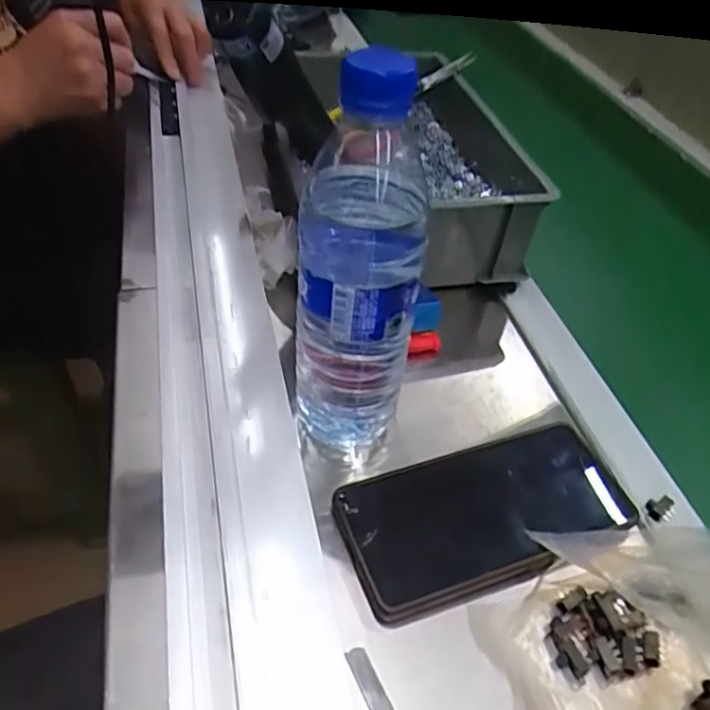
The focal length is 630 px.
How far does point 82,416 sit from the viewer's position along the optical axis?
129.7 cm

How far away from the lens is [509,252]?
0.511 meters

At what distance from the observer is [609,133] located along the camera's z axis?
29.92 inches

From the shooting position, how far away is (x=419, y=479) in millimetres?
370

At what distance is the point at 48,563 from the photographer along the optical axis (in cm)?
113.9

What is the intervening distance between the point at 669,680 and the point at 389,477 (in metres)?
0.171

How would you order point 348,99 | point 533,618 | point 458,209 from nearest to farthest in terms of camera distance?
point 348,99
point 533,618
point 458,209

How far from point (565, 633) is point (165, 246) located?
2.479 feet

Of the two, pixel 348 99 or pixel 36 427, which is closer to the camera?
pixel 348 99

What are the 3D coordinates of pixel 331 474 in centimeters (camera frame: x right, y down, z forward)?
(-1.5, 7.6, 39.7)

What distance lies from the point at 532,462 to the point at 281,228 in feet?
0.923

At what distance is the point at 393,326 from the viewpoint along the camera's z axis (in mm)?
330

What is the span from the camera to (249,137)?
707 millimetres

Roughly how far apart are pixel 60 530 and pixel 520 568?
39.72 inches

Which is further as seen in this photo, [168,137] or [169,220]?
[169,220]

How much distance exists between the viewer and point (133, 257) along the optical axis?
662 millimetres

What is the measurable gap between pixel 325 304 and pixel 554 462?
0.587 feet

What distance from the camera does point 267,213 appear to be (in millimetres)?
529

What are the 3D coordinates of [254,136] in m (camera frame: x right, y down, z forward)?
(-0.114, -0.246, 0.709)

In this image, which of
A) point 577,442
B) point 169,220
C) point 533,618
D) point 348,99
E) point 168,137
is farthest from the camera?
point 169,220

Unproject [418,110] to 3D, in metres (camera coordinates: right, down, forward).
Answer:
(0.071, -0.270, 0.695)

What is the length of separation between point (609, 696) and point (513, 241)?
12.68 inches
